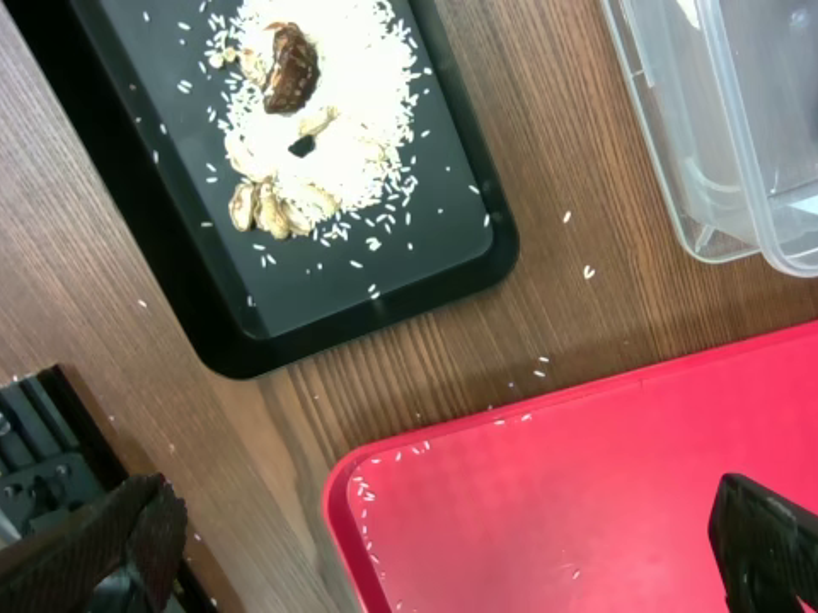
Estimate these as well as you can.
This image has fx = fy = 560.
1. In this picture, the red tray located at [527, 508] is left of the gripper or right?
right
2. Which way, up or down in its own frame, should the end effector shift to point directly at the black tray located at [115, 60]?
up
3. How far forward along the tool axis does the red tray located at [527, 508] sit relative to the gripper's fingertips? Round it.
0.21 metres
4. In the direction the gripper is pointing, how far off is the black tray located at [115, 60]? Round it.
0.26 metres
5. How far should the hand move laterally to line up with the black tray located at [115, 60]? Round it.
0.18 metres to the left
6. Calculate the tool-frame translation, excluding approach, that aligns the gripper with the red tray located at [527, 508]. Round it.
0.05 metres to the right; 0.21 metres down
